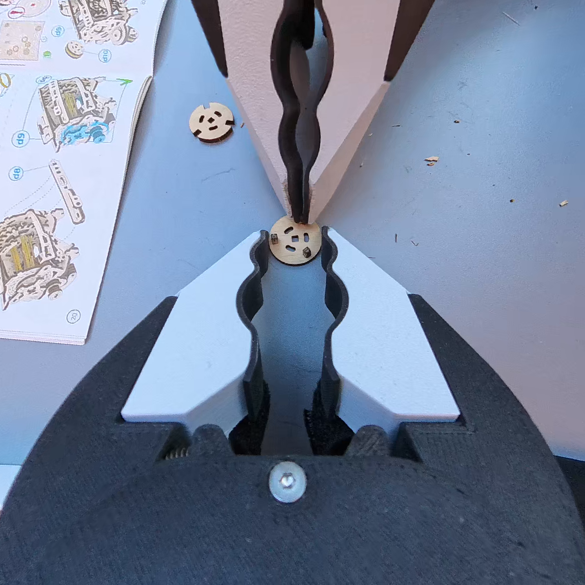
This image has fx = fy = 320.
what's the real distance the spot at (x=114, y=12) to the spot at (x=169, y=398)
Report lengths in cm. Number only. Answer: 24
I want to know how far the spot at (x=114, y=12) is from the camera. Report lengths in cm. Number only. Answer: 18
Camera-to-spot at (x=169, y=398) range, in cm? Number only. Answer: 7
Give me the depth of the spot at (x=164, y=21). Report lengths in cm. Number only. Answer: 18
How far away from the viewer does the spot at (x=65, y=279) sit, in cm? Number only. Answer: 16
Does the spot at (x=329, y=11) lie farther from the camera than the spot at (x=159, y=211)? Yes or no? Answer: No
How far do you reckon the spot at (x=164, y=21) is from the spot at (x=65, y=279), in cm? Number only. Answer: 17
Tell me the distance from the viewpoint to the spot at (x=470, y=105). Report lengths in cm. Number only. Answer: 16
